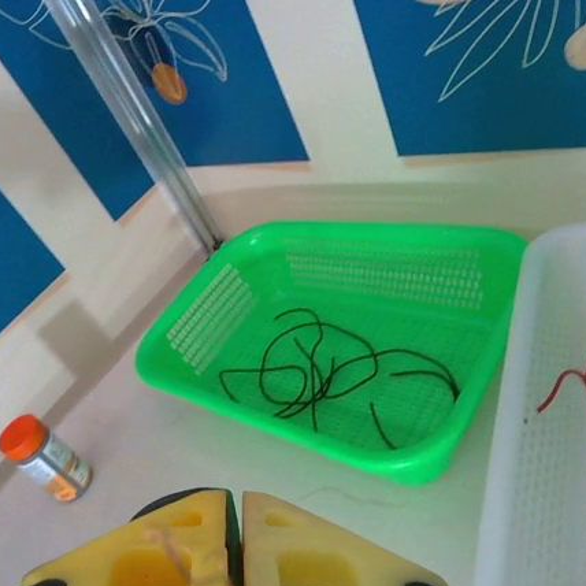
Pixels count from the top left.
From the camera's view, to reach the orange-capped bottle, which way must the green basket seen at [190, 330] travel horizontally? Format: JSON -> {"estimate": "left"}
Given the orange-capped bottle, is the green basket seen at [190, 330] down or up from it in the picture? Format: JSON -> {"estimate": "up"}
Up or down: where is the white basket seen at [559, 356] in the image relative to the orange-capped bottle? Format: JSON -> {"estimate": "up"}
